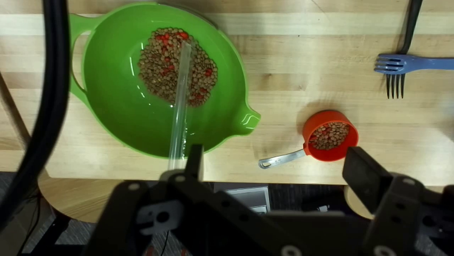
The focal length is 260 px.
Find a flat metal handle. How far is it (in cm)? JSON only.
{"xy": [283, 159], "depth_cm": 40.5}
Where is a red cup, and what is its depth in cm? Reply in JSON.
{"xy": [333, 155], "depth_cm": 40.6}
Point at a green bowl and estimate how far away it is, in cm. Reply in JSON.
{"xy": [113, 96], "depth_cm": 33.8}
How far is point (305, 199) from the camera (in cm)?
194.9
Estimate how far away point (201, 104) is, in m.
0.377
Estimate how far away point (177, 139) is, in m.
0.331
